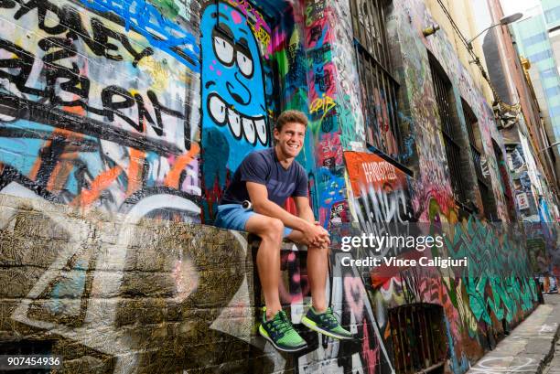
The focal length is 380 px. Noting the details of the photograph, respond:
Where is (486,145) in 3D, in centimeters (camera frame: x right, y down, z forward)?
(596, -119, 1089)

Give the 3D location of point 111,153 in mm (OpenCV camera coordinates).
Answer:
(-1151, -231, 2568)

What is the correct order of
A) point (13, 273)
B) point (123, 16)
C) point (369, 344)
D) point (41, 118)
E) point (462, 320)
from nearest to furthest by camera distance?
1. point (13, 273)
2. point (41, 118)
3. point (123, 16)
4. point (369, 344)
5. point (462, 320)

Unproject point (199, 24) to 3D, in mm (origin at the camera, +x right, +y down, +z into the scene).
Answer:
(-746, -1501, 3473)

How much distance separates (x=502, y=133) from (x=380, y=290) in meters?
15.6

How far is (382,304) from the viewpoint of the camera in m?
4.07

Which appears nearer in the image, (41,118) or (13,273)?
(13,273)

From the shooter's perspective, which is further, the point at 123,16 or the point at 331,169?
the point at 331,169

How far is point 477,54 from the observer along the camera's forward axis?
1323cm

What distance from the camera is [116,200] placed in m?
2.54

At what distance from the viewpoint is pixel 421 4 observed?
795cm

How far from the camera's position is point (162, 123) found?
9.62ft

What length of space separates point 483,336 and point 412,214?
3.15 metres

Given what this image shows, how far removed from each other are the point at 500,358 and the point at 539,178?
58.1 ft

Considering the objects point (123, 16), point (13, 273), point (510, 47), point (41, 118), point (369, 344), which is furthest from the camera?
point (510, 47)

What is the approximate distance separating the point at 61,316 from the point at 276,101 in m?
3.54

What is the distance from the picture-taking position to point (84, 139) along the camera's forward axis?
96.4 inches

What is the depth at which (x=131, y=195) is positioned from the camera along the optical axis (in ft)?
8.66

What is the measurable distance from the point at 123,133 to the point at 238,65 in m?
1.97

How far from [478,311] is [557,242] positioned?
18391 mm

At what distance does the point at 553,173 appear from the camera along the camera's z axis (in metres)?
31.9

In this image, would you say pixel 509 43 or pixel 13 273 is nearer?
pixel 13 273

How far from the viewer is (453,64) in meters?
9.58
